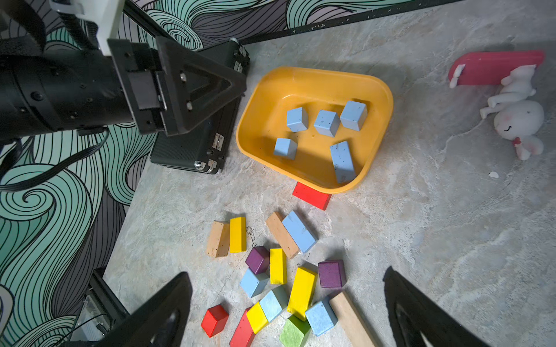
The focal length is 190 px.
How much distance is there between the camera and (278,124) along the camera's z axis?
40.4 centimetres

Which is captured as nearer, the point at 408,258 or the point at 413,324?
the point at 413,324

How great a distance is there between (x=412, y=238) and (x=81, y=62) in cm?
37.3

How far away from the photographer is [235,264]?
14.63 inches

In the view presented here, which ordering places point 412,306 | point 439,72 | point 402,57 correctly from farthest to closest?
point 402,57 > point 439,72 > point 412,306

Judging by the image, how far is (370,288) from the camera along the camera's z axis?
264 mm

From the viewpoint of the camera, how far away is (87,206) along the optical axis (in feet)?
1.855

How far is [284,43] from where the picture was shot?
0.459 m

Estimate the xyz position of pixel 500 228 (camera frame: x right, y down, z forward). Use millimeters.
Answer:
(247, 61, 221)

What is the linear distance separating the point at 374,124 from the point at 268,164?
0.178m

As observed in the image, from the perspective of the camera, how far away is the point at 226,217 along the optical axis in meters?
0.412

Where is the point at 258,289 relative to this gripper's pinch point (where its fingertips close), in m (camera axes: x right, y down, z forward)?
(-0.040, 0.129, 0.223)

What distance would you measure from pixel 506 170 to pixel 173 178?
0.638 m

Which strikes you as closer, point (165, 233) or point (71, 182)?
point (165, 233)

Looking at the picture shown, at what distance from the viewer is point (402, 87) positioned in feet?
1.016

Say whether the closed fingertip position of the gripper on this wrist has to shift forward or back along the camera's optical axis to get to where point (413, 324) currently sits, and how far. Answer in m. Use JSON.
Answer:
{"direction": "back", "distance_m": 0.019}

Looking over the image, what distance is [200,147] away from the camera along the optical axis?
15.94 inches

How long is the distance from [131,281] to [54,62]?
1.805 feet

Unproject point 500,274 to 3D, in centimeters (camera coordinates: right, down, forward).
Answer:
(23.7, 10.6, 21.2)

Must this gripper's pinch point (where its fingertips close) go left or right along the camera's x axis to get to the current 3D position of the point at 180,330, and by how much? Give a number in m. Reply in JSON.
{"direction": "left", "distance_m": 0.048}

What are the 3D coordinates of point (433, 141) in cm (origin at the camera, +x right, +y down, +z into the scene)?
(21.0, -3.8, 27.2)

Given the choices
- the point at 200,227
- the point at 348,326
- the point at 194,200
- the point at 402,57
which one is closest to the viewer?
the point at 348,326

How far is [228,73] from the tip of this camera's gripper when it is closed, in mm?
169

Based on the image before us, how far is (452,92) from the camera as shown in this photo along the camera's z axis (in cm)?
27.6

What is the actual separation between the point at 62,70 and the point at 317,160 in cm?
30.2

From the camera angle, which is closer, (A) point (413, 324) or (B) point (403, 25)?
(A) point (413, 324)

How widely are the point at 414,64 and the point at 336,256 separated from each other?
30.6 cm
